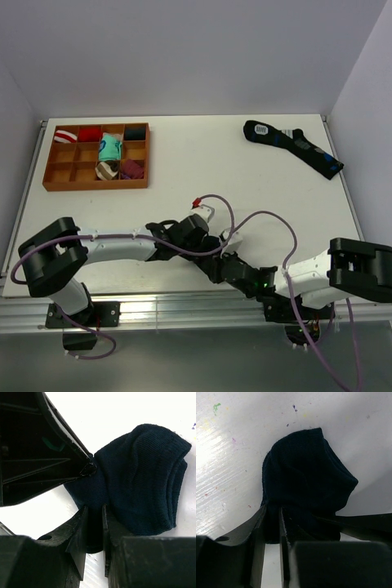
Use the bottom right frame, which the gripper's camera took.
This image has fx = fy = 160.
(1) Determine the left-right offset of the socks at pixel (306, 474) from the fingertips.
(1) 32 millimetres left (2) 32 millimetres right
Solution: 2
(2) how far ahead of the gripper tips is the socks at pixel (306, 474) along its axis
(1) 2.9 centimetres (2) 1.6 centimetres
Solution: 1
